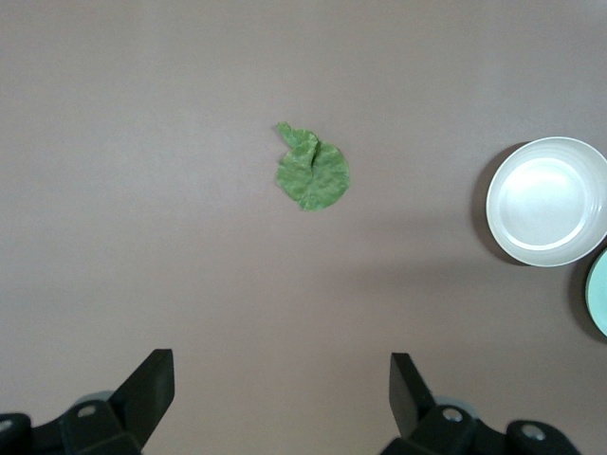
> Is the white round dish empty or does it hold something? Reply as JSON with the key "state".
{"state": "empty"}
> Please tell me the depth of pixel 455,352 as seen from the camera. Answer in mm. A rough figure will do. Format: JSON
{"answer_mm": 612}
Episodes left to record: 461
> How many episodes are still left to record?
There are 461 episodes left to record.
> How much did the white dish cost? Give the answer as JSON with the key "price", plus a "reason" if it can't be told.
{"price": null, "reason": "The photo doesn't show what the dish cost."}
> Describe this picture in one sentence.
A green leaf lies on a plain greyish surface, with a white round dish and part of a mint-green one at the right and two black gripper fingers at the bottom.
